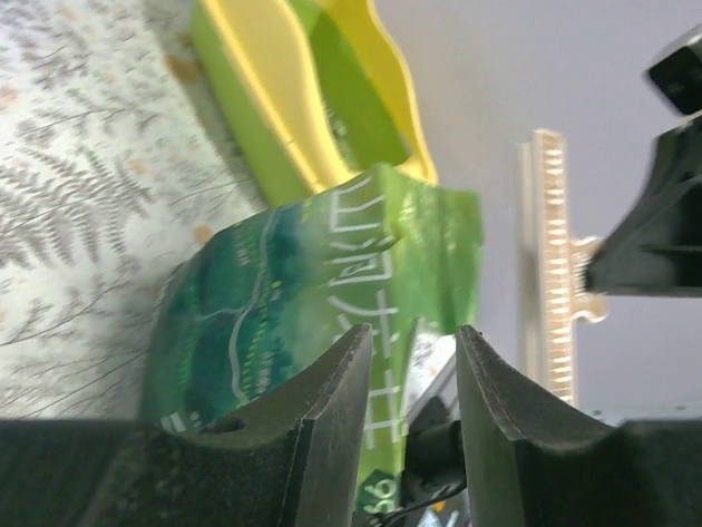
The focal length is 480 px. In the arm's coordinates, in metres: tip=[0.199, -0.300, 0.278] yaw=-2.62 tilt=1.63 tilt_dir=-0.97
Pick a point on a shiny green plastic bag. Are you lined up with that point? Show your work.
Shiny green plastic bag: pixel (271, 302)
Spot straight below the gripper: (48, 520)
Gap right in the picture ≈ 0.025 m
Gap up in the picture ≈ 0.109 m
Picture right, in the arm's axes = (cos(yaw), sin(yaw)) = (cos(-2.62), sin(-2.62)) = (-0.867, -0.498)
Picture up, in the arm's axes = (-sin(yaw), cos(yaw)) = (0.498, -0.867)
Move = gap right × picture right + gap up × picture up = 0.025 × (-0.867, -0.498) + 0.109 × (0.498, -0.867) = (0.033, -0.107) m
Target = tip + move = (0.199, -0.300) + (0.033, -0.107) = (0.232, -0.407) m
Distance to move = √(0.033² + (-0.107)²) = 0.112 m
Lined up (within 0.02 m)? 0.112 ≥ 0.02, so no
